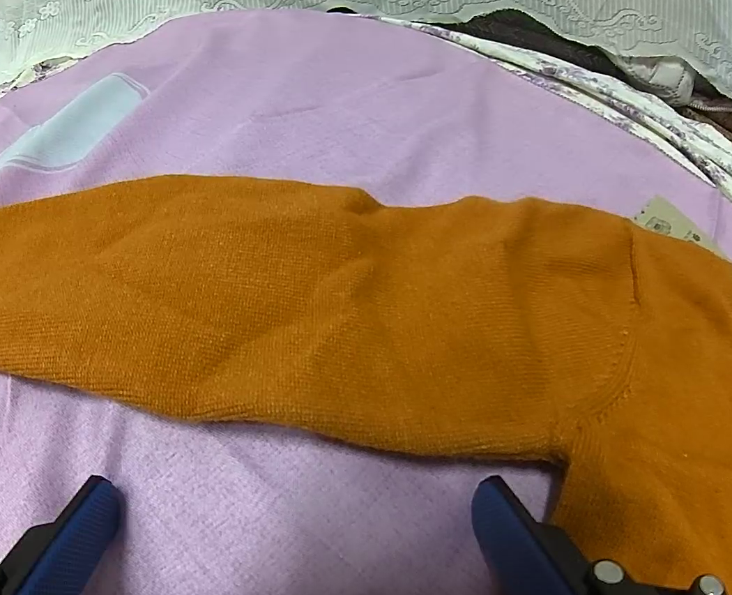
Prompt: Assess if the spot at (226, 502) is at a larger distance from the camera than the spot at (383, 339). Return a boolean.
Response: False

Prompt: How far from the camera would you say the spot at (250, 160) is? Answer in a sentence.
Response: The depth is 19.5 cm.

Prompt: Ranking the spot at (22, 222) and the spot at (429, 512) by distance from the camera, which comes out farther? Answer in a sentence.
Response: The spot at (22, 222) is more distant.

Prompt: What's the range from the camera to the spot at (52, 343)? Tell me briefly.
Response: 10.9 cm, roughly.

Prompt: From this vantage point, how far off is the spot at (355, 490)? Answer in a sentence.
Response: It's roughly 10.3 cm from the lens.

